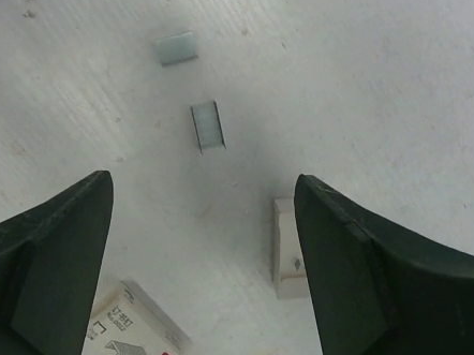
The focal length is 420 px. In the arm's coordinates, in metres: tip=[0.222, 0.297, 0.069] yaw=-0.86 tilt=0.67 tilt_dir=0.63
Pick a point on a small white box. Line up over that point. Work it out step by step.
Small white box: pixel (131, 330)
Spot straight below the gripper: (196, 140)
Offset right in the picture ≈ -0.035 m
Offset up in the picture ≈ -0.099 m
Picture right, in the arm's axes = (cos(yaw), sin(yaw)) = (cos(-0.86), sin(-0.86)) = (0.652, -0.758)
Picture up, in the arm's axes = (-sin(yaw), cos(yaw)) = (0.758, 0.652)
Move = offset right × picture right + offset up × picture up = -0.035 × (0.652, -0.758) + (-0.099) × (0.758, 0.652) = (-0.098, -0.038) m
Target = tip + move = (0.222, 0.297) + (-0.098, -0.038) = (0.124, 0.259) m
Length of the move = √((-0.098)² + (-0.038)²) = 0.105 m
Already lined up (within 0.02 m)? 0.105 ≥ 0.02, so no
